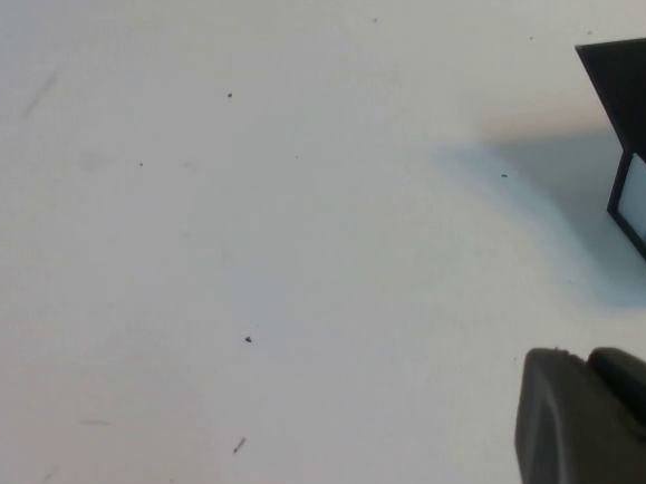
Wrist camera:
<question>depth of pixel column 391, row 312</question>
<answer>Pixel column 391, row 312 sits about 0.325 meters away.</answer>
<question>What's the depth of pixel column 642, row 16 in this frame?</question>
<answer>Roughly 0.534 meters from the viewpoint.</answer>
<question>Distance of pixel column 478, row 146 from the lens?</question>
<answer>0.422 meters, roughly.</answer>
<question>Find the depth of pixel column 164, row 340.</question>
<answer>Looks like 0.324 meters.</answer>
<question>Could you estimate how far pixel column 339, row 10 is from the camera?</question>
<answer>Its depth is about 0.597 meters.</answer>
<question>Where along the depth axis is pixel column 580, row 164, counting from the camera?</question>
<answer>Estimated at 0.398 meters.</answer>
